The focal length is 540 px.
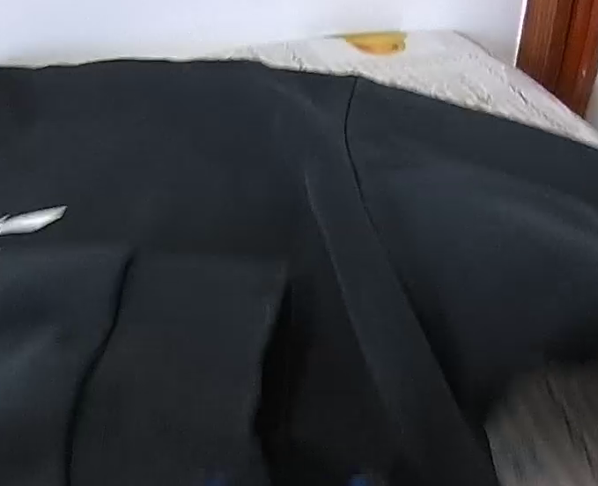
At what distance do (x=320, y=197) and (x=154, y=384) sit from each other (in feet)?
0.314

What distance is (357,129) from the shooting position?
0.255 m

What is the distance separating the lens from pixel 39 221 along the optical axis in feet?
0.747

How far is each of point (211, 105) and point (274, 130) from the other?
0.050 meters

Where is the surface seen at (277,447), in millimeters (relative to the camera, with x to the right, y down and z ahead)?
(-6, 55, 140)

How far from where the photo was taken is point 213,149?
257 mm

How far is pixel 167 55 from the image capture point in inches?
14.79

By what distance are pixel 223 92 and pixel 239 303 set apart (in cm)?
16.5

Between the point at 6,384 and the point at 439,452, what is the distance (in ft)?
0.442

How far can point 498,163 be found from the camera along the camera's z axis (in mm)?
243

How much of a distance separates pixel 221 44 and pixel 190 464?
12.95 inches

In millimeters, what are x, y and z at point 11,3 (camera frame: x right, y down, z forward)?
(-189, -171, 306)

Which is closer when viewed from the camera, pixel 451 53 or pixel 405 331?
pixel 405 331

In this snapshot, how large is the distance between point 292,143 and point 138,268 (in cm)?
9.6

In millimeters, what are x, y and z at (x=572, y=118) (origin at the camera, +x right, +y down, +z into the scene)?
(183, -92, 332)

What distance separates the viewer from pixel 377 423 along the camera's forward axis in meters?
0.137

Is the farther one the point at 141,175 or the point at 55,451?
the point at 141,175

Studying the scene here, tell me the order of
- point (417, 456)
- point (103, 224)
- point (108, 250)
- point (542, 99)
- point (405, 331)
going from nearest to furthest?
point (417, 456)
point (405, 331)
point (108, 250)
point (103, 224)
point (542, 99)

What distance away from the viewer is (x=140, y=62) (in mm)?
336

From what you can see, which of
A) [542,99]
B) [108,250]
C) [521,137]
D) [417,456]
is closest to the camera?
[417,456]

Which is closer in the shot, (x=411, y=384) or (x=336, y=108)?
(x=411, y=384)

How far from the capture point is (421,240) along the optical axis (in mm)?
173

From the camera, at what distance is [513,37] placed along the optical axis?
455 millimetres
